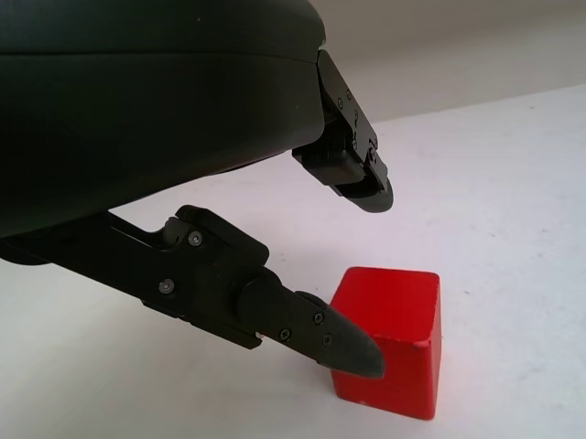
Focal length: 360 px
(1) Camera distance of the point at column 481, row 303? Use millimetres. A rough figure will do. Write numbers in words.
Solution: two hundred eight millimetres
(2) Tell me which of the point at column 455, row 44 and the point at column 276, row 219 sits nearer to the lens.
Solution: the point at column 276, row 219
(3) What is the depth value of the point at column 502, row 150? Use millimetres. A rough figure will do. Write numbers in words.
Solution: three hundred fifty-nine millimetres
(4) please estimate depth for the point at column 510, row 393
Use millimetres. A rough figure will do. Write numbers in words.
Solution: one hundred sixty-two millimetres
(5) Is the point at column 87, row 414 farther from the camera than the point at column 121, row 301? True or false?
Solution: false
